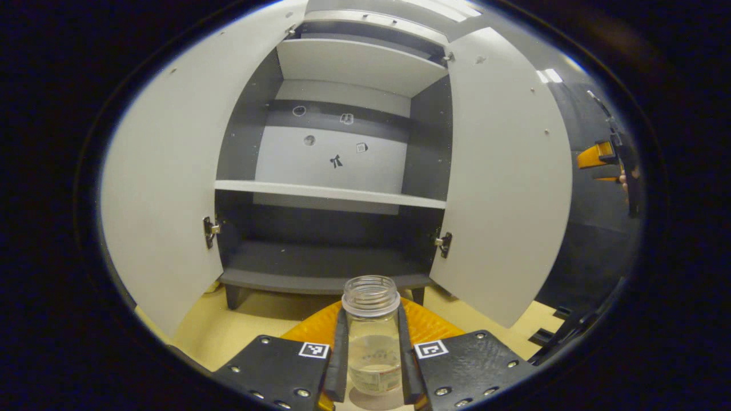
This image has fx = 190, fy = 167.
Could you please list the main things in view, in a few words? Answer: Open cabinet, clear open-topped bottle, gripper jaws, yellowish floor
Judging by depth only, is point <233, 320> nearer to the viewer than the cabinet at <331, 171>? Answer in JSON. Answer: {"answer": true}
Point <326, 162> and point <477, 137>: which of them is farther from the lens? Answer in JSON. Answer: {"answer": "point <326, 162>"}
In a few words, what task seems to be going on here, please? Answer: Possibly moving a container to or from a cabinet
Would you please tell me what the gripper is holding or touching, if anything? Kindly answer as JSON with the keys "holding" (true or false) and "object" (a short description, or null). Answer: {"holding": true, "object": "clear open-topped bottle or jar with a threaded neck"}
